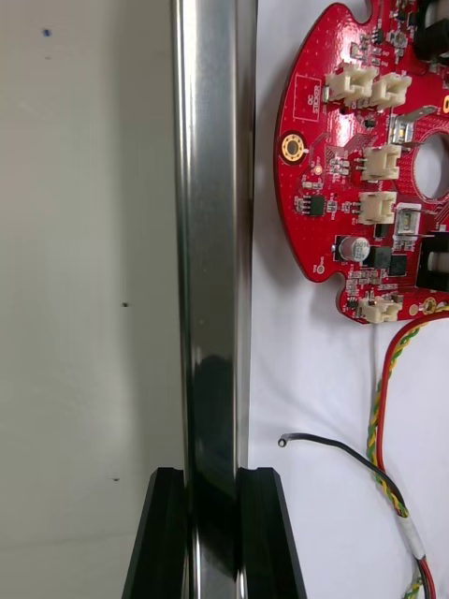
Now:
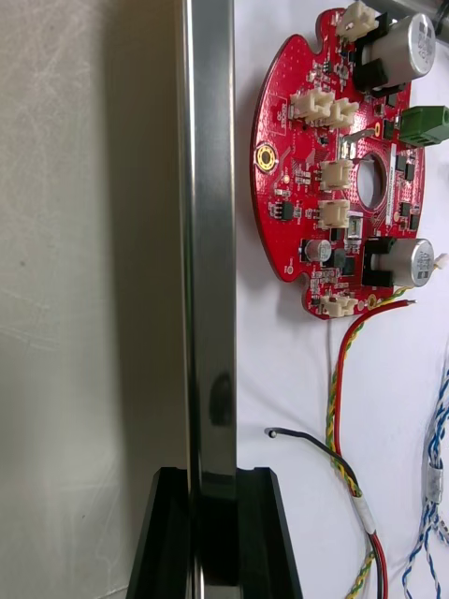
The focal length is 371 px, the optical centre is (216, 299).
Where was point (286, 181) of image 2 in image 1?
moved
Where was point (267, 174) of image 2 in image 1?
moved
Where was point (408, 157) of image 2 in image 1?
out of view
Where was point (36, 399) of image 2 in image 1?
out of view
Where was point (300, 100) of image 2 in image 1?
moved
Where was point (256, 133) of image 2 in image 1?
moved
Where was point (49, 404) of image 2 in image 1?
out of view
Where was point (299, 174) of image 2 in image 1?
moved
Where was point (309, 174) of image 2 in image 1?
moved
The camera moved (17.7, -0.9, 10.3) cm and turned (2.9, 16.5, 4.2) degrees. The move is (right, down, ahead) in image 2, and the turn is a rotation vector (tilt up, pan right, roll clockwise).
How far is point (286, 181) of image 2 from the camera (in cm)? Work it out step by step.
Match in image 1: it moved, so can't triangulate
Depth by eye ~ 11.8 cm
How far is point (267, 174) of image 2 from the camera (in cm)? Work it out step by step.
Match in image 1: it moved, so can't triangulate
Depth by eye ~ 11.4 cm
